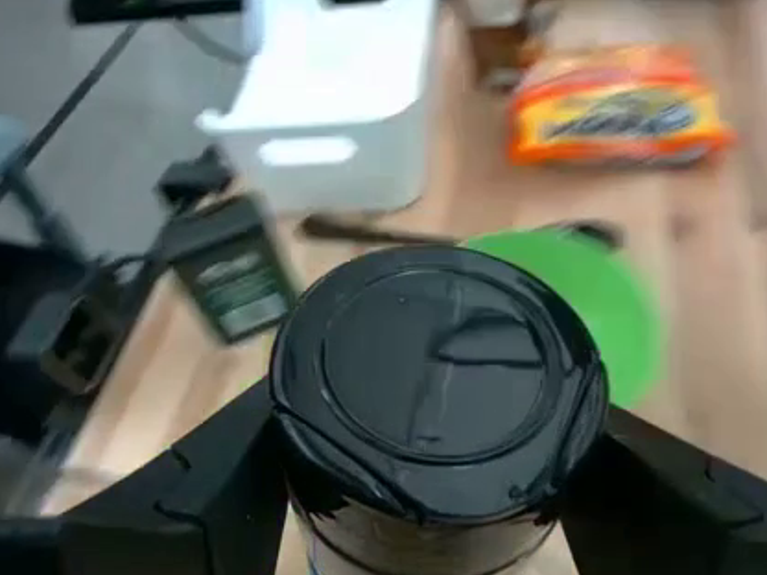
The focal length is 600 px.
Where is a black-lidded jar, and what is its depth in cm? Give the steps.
Position in the image: (441, 378)
Endpoints: (283, 439), (597, 435)
Size in the image = sqrt((597 - 283)^2 + (439 - 435)^2) = 314 px
Physical size ≈ 4.1 cm
Depth = focal length * physical size / size in the image = 600 * 4.1 / 314 = 7.8 cm
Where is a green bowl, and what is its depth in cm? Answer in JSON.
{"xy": [583, 271], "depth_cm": 31.0}
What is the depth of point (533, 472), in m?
0.07
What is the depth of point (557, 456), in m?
0.07
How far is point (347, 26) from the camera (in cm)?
49.5
